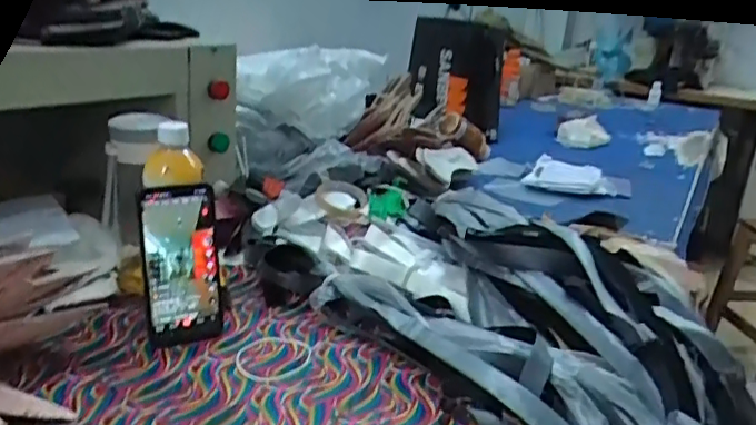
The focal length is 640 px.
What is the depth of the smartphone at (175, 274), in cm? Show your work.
Opposite edges: (175, 185), (188, 342)
Actual span across the line of sight ≈ 16.3 cm
Span in the image = √((188 − 175)² + (342 − 185)²) = 158 px
Distance from the camera = focal length × actual span / span in the image = 640 × 16.3 / 158 = 66.0 cm
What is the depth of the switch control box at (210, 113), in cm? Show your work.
Opposite edges: (211, 44), (214, 183)
Actual span across the line of sight ≈ 19.6 cm
Span in the image = √((214 − 211)² + (183 − 44)²) = 139 px
Distance from the camera = focal length × actual span / span in the image = 640 × 19.6 / 139 = 90.2 cm
